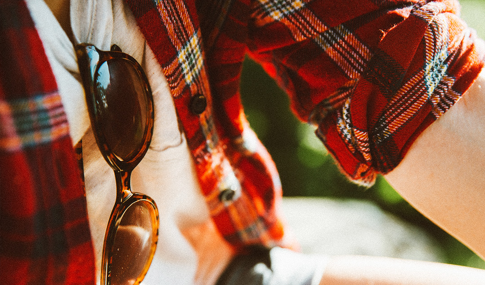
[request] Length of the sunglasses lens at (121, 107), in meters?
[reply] 0.049 m
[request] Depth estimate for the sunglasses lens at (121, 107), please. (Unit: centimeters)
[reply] 19.5 cm
